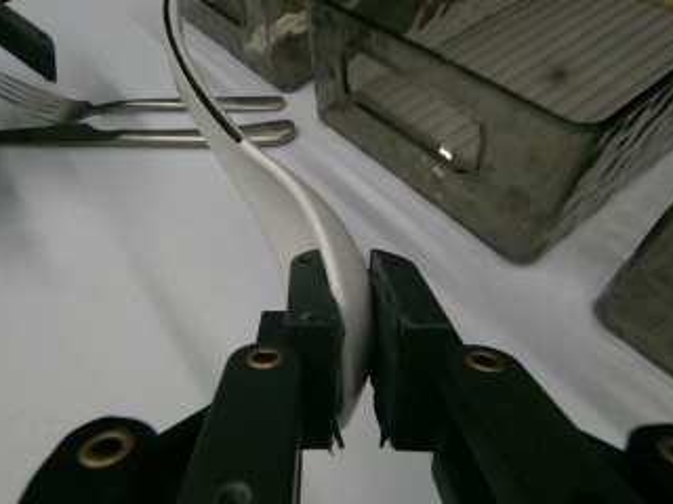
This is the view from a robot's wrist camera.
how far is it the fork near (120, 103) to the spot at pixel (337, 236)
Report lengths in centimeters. 25.8
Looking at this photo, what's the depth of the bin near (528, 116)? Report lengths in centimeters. 15.5
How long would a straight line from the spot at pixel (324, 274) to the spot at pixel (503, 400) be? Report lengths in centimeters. 4.3
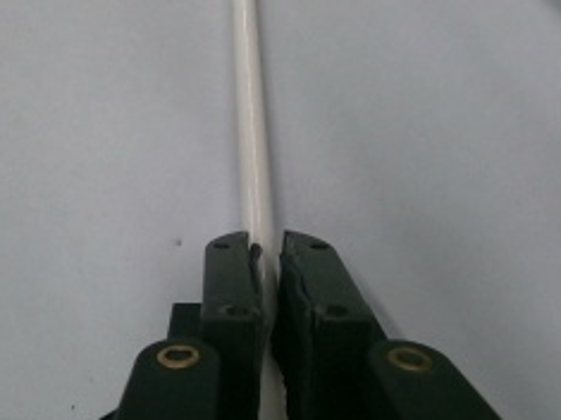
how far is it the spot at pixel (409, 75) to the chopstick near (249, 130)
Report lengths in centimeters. 4.1
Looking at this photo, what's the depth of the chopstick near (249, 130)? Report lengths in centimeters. 12.2
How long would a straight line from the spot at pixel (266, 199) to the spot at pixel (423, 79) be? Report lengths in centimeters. 4.9
